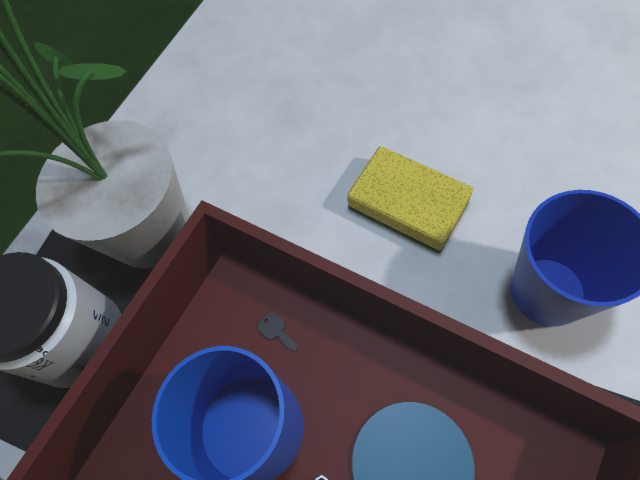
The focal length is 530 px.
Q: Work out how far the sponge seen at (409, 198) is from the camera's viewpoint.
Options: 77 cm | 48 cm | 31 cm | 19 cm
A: 48 cm
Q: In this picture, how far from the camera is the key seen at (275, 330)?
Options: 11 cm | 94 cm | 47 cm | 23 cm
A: 47 cm
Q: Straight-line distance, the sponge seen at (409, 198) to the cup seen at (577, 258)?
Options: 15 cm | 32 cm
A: 15 cm
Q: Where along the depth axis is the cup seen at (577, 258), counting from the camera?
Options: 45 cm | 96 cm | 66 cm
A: 45 cm
